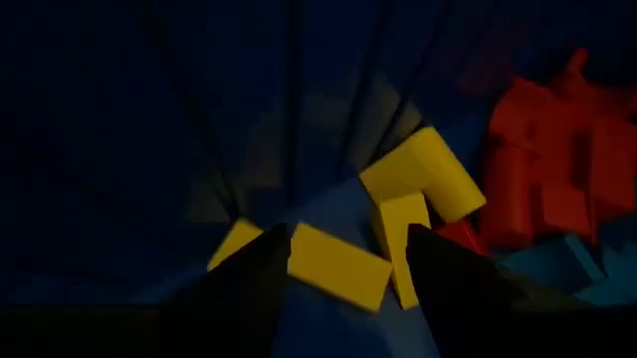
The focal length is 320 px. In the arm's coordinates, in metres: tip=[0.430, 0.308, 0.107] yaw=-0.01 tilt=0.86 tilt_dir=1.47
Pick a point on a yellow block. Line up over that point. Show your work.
Yellow block: at (334, 267)
Going straight down, the gripper lands at: (324, 284)
Offset right in the image ≈ 0.006 m
Offset up in the image ≈ 0.009 m
Image right, in the arm's axes = (cos(yaw), sin(yaw)) = (cos(-0.01), sin(-0.01)) = (1.000, -0.010)
Image up, in the arm's axes = (-sin(yaw), cos(yaw)) = (0.010, 1.000)
Move = offset right · image right + offset up · image up = 0.006 · (1.000, -0.010) + 0.009 · (0.010, 1.000) = (0.006, 0.009) m
New position = tip + move = (0.430, 0.308) + (0.006, 0.009) = (0.436, 0.317) m
Distance to move = √(0.006² + 0.009²) = 0.011 m
Lined up before the move (within 0.02 m)? 0.011 < 0.02, so yes
